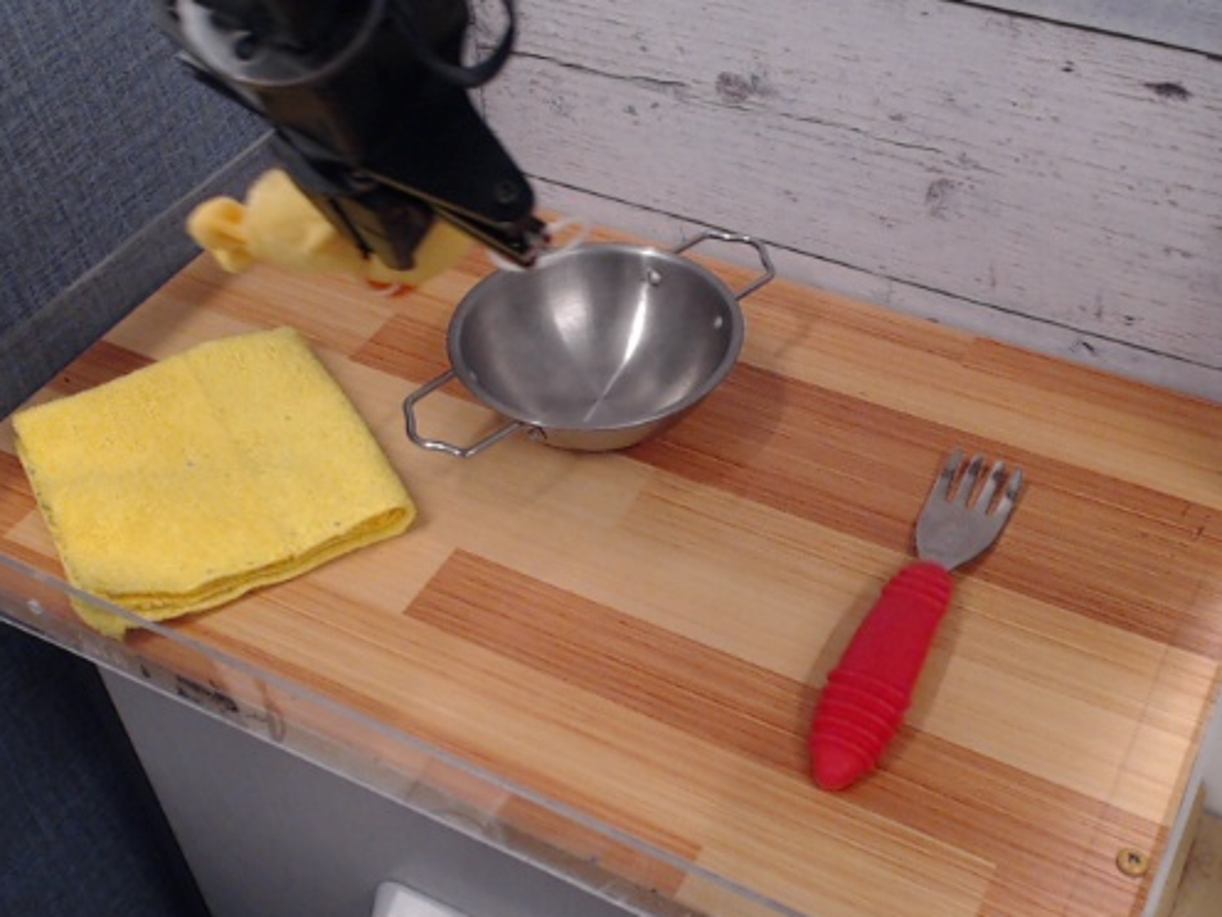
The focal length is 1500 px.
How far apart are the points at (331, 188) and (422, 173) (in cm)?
4.5
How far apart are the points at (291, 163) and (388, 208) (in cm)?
2.8
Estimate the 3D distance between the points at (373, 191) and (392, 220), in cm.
0.8
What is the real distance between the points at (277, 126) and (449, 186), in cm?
5.3
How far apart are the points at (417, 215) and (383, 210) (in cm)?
1.3
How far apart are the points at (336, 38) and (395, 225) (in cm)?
6.7
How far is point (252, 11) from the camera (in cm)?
28.3
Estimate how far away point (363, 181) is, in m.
0.36
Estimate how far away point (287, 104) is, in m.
0.33
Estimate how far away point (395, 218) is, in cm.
35.5
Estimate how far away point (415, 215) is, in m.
0.36
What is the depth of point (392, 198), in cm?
35.3
